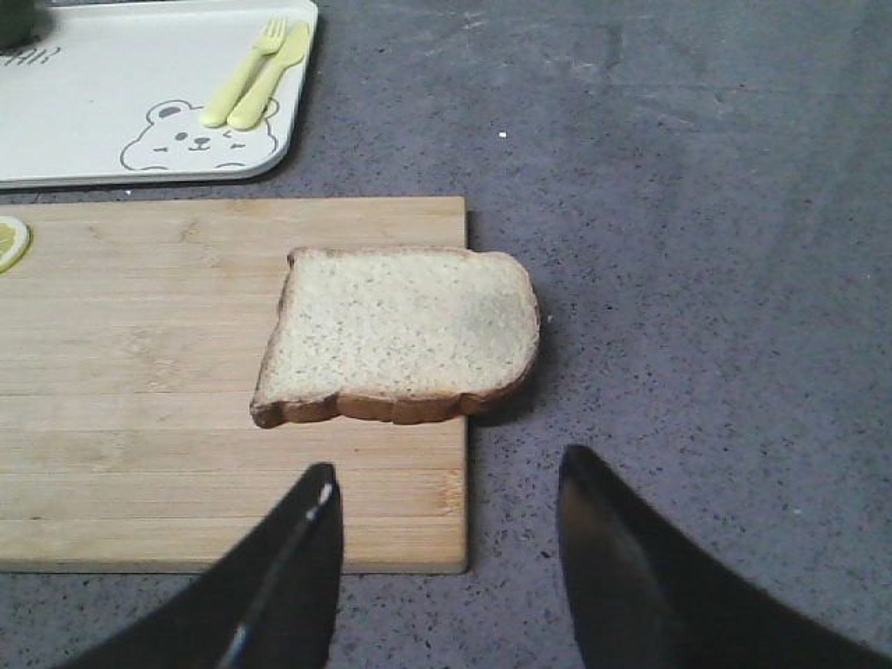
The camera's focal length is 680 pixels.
I'd like to know the width of the bread at <404, 335>. (in mm) Answer in JSON.
Answer: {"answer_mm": 136}
